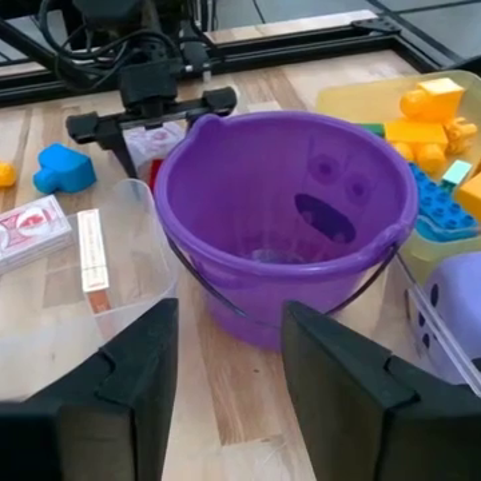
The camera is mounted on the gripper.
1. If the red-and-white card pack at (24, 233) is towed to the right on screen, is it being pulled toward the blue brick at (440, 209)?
Yes.
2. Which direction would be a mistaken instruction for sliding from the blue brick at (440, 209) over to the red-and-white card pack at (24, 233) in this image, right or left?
Right.
